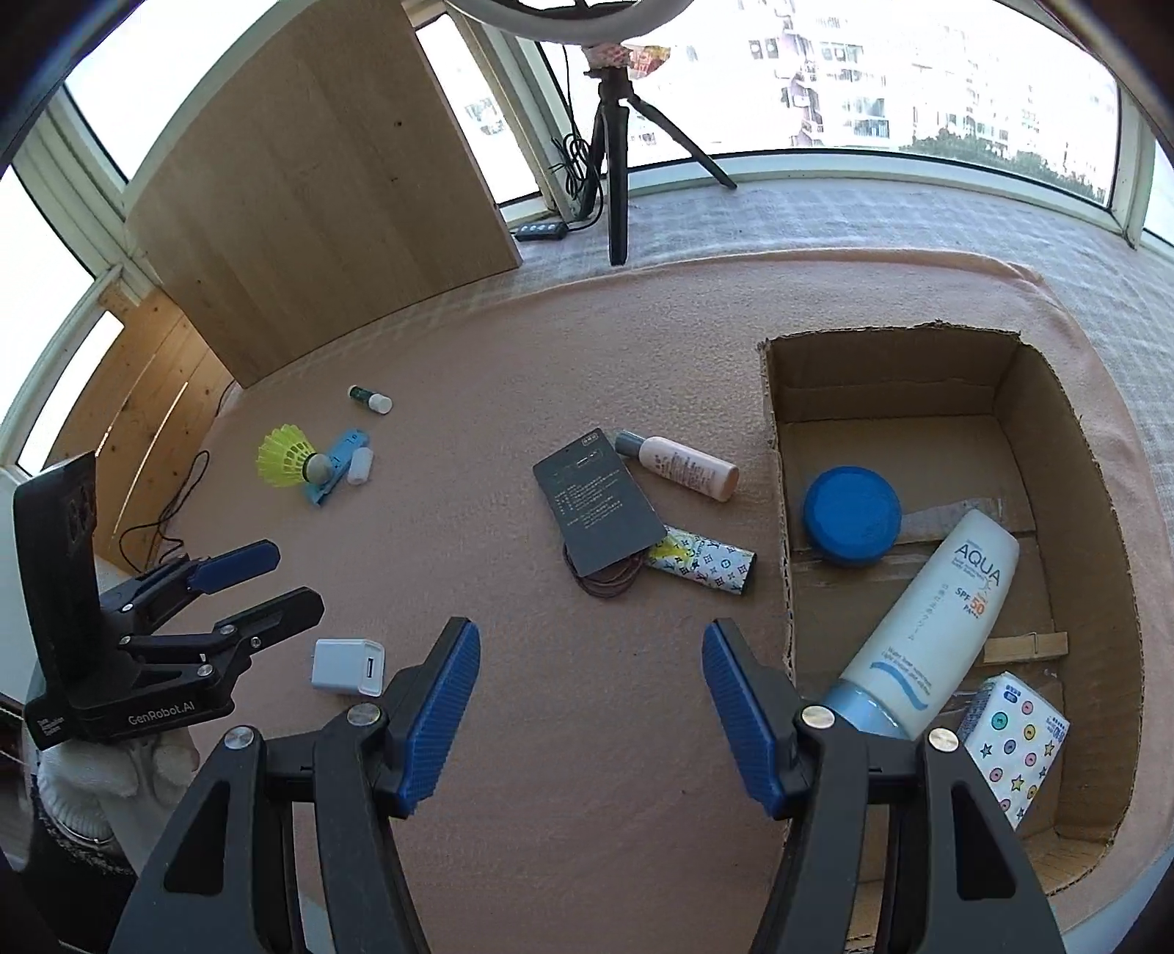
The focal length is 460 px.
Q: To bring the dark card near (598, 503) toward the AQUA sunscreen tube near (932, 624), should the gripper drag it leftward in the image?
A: no
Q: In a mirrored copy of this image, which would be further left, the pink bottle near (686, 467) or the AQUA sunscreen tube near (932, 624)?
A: the AQUA sunscreen tube
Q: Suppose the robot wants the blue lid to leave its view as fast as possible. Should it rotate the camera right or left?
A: left
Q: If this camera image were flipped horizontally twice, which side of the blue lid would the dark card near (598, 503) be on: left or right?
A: left
